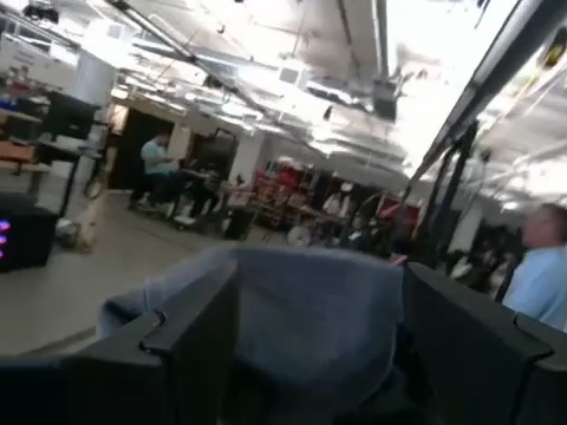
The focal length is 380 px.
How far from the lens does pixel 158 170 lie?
5368mm

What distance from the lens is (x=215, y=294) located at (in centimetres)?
8.2

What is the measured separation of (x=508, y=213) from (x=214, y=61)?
13.429 ft

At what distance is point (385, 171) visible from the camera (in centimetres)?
518.5

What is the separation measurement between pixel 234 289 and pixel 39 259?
3748 millimetres

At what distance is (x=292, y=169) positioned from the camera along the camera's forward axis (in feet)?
17.69

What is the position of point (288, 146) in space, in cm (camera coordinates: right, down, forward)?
(7.6, -91.4, 536.6)

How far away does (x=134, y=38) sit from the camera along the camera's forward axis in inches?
191.69

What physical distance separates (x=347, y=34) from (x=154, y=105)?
2846 mm

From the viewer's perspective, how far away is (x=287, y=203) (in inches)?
213.82

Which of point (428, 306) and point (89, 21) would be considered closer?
point (428, 306)

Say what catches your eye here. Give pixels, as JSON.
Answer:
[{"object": "hat", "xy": [295, 313]}]

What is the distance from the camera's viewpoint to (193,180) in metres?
5.43

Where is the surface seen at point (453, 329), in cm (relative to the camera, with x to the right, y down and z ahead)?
(3.5, 2.4, 7.8)

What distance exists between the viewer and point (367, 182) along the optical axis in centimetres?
521.6

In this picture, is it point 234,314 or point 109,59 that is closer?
point 234,314

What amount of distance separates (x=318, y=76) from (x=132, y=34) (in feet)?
7.84

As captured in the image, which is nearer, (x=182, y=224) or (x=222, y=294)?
(x=222, y=294)
